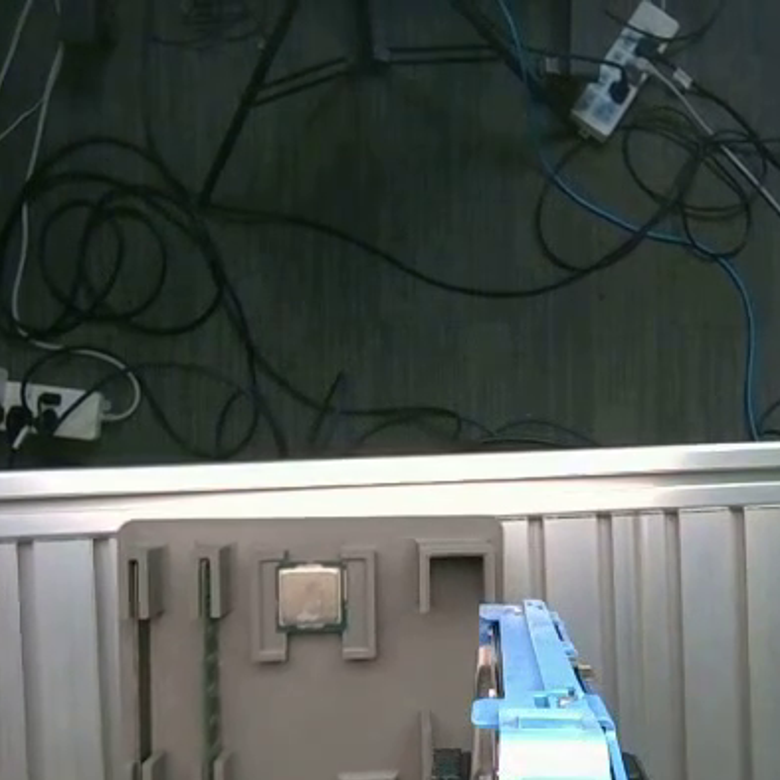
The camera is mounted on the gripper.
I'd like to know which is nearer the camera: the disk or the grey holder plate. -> disk
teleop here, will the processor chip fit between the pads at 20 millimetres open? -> No.
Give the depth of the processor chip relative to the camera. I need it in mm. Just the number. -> 415
